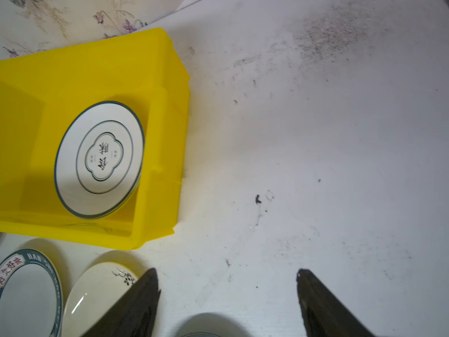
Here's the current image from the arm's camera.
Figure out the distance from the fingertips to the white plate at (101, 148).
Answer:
12.4 inches
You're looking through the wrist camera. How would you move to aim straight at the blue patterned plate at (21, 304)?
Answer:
13.5 inches left and 9.8 inches down
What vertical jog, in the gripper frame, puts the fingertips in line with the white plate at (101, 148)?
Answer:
1.1 inches down
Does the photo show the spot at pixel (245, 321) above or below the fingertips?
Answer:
below
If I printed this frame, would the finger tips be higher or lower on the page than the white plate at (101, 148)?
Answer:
lower
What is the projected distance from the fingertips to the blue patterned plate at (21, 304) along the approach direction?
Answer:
5.3 inches
